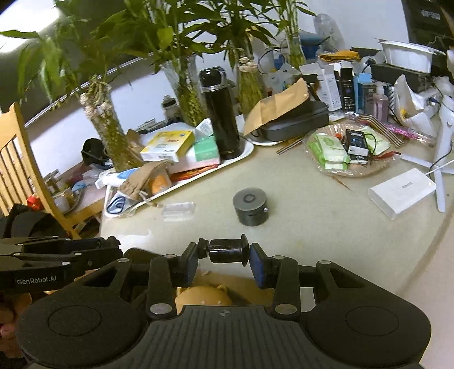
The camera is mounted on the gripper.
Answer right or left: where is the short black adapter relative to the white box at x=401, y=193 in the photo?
left
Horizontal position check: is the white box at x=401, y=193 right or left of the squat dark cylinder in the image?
right
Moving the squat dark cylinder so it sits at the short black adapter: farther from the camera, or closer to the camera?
closer
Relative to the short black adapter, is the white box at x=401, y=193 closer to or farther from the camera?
farther
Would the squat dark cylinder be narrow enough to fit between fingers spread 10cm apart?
yes
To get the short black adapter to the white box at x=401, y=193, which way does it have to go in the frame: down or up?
up
